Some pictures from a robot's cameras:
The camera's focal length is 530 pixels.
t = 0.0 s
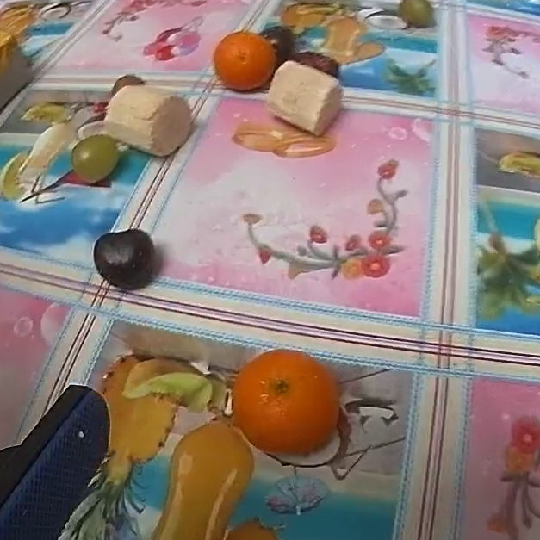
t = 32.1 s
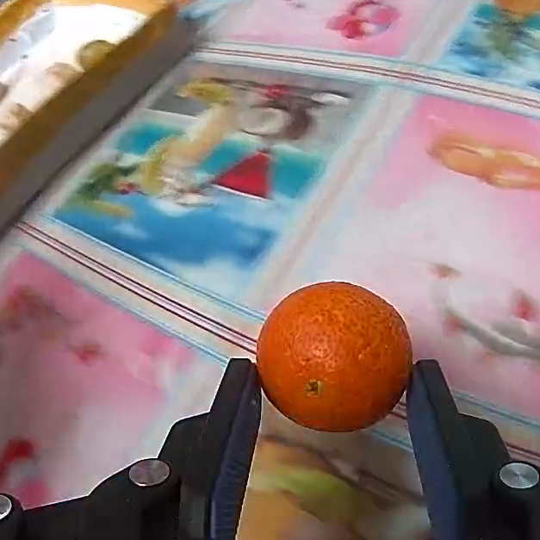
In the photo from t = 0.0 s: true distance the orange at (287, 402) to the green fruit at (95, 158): 16 cm.
